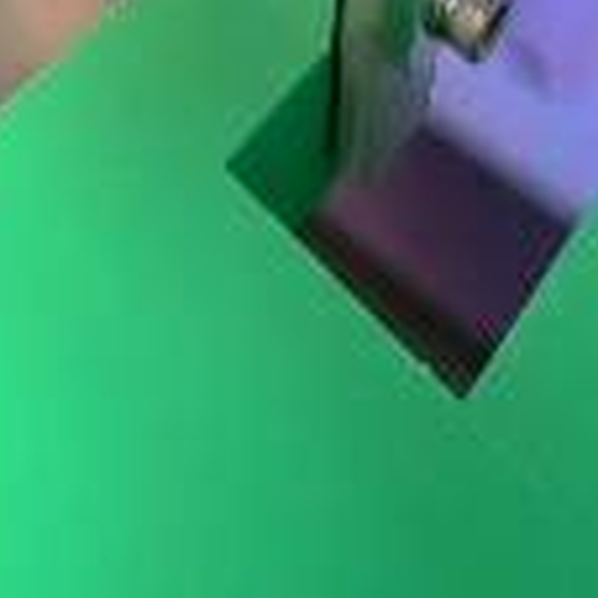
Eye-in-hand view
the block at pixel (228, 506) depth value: 4 inches
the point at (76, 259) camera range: 4 inches
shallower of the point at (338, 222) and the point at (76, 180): the point at (76, 180)
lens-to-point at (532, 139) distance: 7 inches
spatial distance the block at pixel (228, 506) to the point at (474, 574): 1 inch
